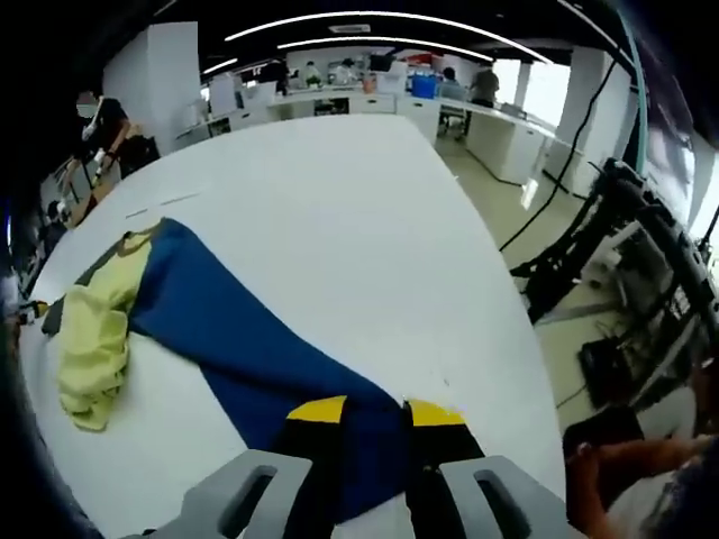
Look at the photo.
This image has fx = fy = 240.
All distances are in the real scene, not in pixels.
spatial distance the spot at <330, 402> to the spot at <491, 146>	3.01 metres.
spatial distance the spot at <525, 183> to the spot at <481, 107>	1.07 metres.
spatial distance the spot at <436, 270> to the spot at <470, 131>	3.41 metres.
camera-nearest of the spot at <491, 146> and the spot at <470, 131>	The spot at <491, 146>.
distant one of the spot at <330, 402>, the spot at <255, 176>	The spot at <255, 176>.
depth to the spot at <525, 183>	2.18 metres.
